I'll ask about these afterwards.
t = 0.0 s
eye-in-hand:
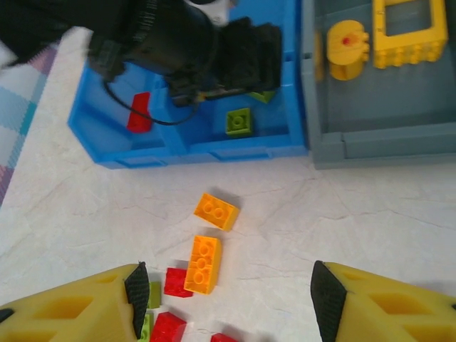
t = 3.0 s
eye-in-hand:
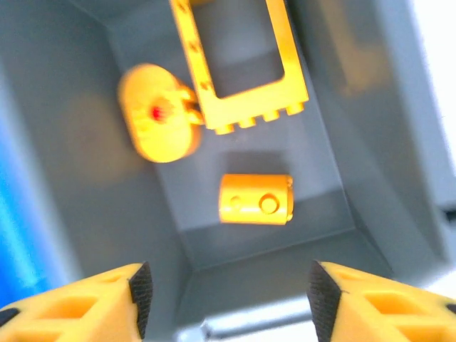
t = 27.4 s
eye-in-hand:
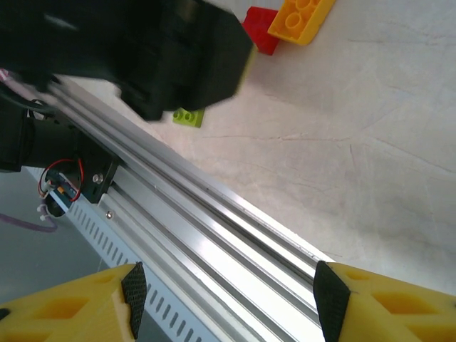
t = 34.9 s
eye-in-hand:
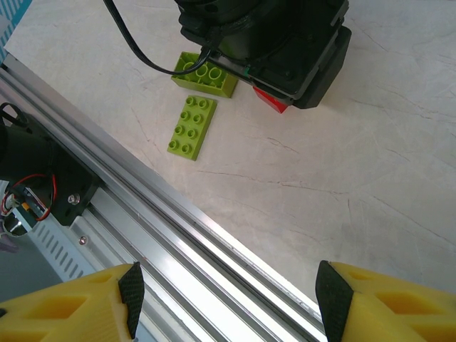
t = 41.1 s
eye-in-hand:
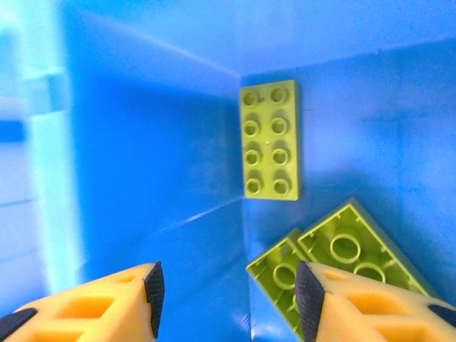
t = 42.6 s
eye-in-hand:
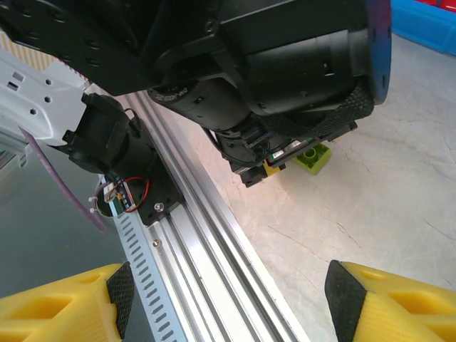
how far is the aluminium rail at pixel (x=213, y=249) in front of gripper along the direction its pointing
199 millimeters
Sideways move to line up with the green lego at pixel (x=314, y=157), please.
right by 97 millimeters
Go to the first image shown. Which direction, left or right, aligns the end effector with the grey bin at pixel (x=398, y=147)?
right
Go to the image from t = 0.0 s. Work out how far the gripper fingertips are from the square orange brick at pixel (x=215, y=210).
251 millimeters
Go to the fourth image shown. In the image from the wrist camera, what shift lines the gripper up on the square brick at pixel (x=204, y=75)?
left by 23 millimeters / up by 37 millimeters
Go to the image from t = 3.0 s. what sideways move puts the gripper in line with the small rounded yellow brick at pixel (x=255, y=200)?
right by 18 millimeters
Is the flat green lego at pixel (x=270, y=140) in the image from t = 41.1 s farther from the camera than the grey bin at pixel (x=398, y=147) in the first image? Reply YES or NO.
NO
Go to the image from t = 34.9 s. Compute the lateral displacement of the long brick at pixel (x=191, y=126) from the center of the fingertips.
left by 36 millimeters
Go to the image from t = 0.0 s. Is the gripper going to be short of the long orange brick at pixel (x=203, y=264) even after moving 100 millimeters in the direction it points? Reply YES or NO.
YES
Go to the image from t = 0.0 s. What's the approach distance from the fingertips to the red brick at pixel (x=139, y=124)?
366 millimeters
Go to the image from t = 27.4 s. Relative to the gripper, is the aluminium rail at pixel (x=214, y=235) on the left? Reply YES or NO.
YES
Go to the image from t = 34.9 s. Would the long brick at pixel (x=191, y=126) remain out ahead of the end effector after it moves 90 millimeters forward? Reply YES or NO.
YES
